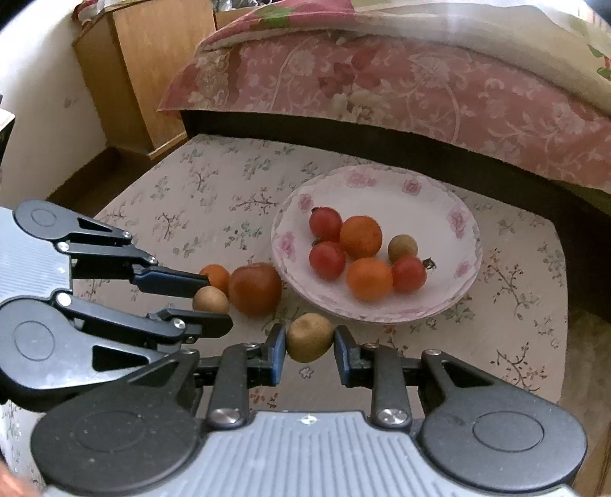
**Give your best guess for how wide the tan round fruit at x=310, y=332 is. Roughly is fine.**
To grasp the tan round fruit at x=310, y=332, the gripper must open about 1 in.

**Let me know the depth of the white floral plate. Roughly is fine.**
The camera sees the white floral plate at a depth of 11 in.

**Verify: width of the bigger brownish-orange fruit at x=255, y=285 > 0.73 in? (Y/N)**
Y.

